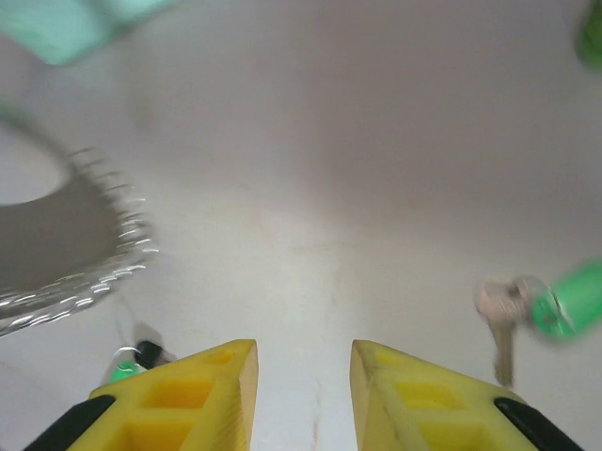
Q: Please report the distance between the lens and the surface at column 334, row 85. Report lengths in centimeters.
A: 26.1 cm
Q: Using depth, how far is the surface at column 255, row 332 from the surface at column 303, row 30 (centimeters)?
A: 22.7 cm
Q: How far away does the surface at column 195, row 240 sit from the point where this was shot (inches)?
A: 10.8 in
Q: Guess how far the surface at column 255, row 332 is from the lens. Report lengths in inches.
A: 9.3 in
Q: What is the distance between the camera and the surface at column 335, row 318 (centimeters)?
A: 22.0 cm
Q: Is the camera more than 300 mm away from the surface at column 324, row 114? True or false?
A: False
